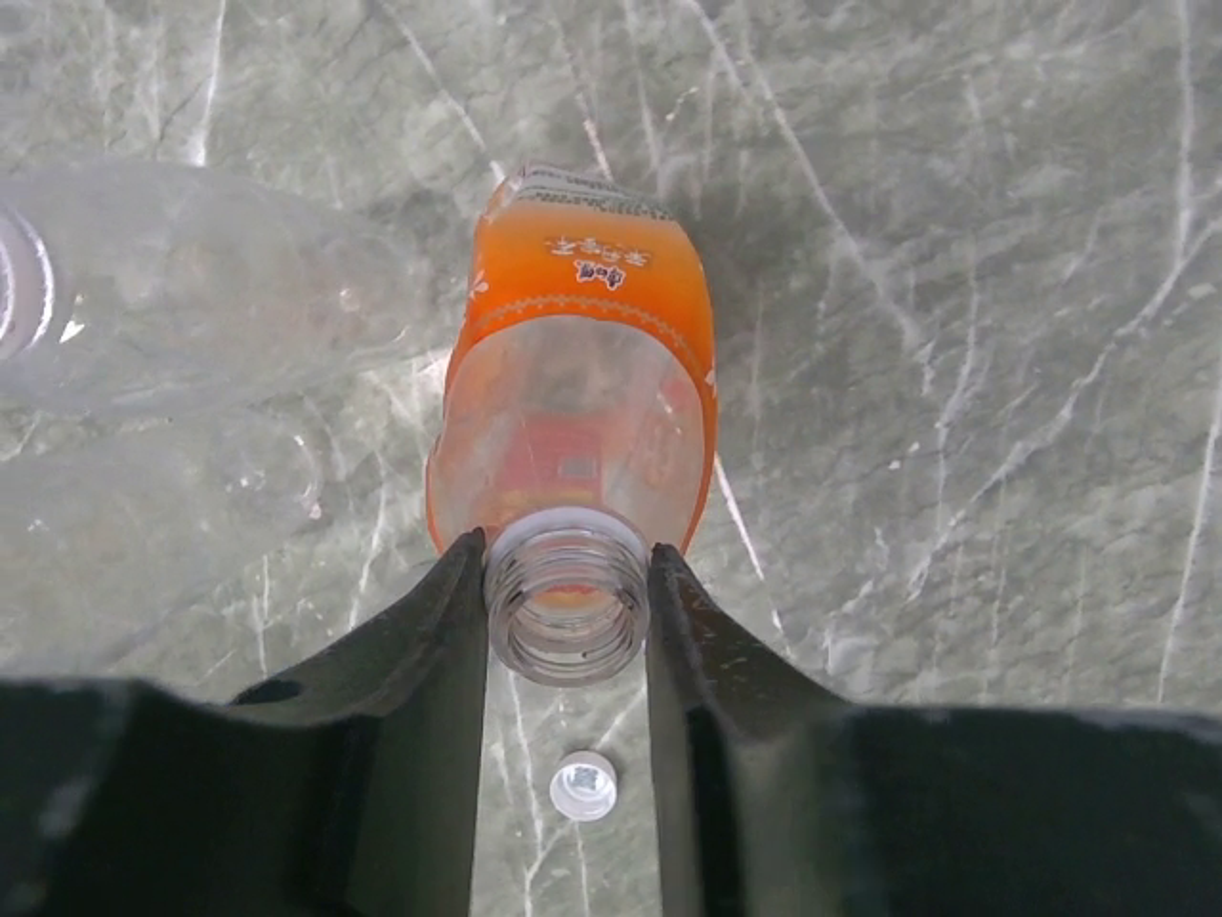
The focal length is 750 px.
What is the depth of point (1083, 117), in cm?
27.7
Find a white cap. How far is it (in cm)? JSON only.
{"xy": [583, 788], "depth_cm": 36.0}
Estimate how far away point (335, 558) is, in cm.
34.6
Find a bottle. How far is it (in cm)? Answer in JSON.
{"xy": [579, 428], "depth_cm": 15.4}
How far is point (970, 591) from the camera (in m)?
0.321
